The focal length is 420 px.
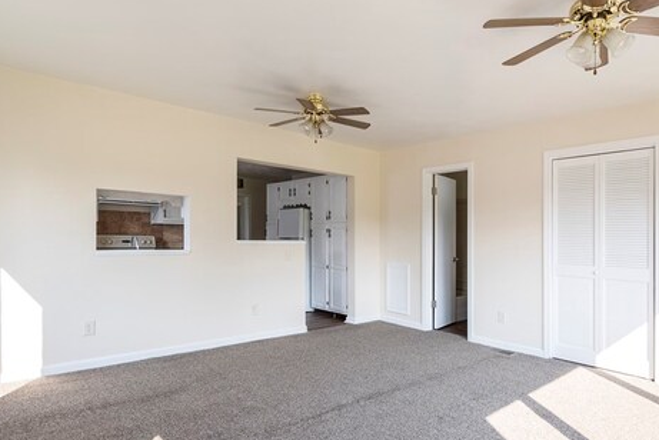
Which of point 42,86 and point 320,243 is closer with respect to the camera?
point 42,86

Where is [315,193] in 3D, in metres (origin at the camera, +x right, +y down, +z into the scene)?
(-0.19, -0.39, 6.58)

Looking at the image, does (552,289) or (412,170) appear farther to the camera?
(412,170)

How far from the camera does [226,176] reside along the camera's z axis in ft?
15.7

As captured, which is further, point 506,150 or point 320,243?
point 320,243

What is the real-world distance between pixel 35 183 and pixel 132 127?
0.92 metres

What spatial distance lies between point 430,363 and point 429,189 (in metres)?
2.42

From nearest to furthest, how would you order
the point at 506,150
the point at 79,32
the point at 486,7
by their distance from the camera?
the point at 486,7 < the point at 79,32 < the point at 506,150

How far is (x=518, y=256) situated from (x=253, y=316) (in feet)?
9.98

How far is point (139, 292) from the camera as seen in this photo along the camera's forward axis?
4196mm

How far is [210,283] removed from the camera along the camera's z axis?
15.2 feet

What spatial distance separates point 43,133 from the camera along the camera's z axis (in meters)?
3.83

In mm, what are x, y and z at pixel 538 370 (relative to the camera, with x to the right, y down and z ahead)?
(1898, 1370, 3543)

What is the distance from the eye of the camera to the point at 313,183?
21.6ft

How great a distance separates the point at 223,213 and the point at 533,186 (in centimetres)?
331

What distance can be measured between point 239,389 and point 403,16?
9.41 ft

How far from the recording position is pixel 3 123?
12.1 feet

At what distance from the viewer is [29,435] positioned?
2.62 metres

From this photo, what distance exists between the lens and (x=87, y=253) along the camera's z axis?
395 centimetres

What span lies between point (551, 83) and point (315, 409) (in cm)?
308

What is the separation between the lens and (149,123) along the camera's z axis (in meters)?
4.30

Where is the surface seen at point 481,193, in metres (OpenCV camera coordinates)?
(1.75, -0.30, 4.70)

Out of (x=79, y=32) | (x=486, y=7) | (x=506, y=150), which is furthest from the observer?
(x=506, y=150)
